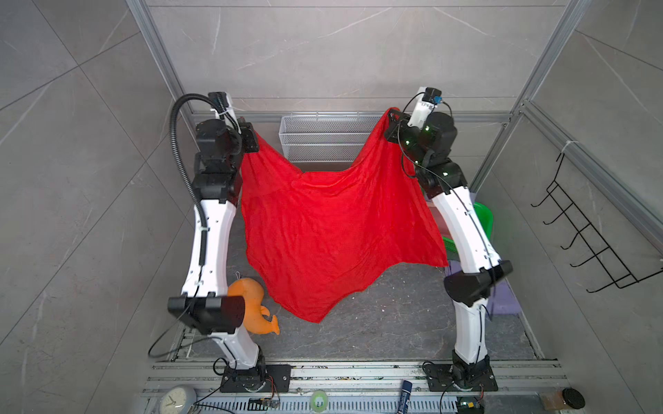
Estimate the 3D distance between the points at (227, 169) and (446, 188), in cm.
45.7
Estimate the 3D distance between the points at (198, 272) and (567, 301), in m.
0.990
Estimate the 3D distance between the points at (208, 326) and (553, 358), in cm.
102.0
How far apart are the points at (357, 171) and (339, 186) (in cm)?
6.6
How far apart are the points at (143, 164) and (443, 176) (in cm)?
81.5
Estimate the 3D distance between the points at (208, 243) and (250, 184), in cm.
30.8
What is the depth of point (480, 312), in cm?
59.0
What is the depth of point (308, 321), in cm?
83.1
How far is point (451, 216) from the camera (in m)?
0.540
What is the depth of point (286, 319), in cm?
86.0
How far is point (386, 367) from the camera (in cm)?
78.3
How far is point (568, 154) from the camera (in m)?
0.709
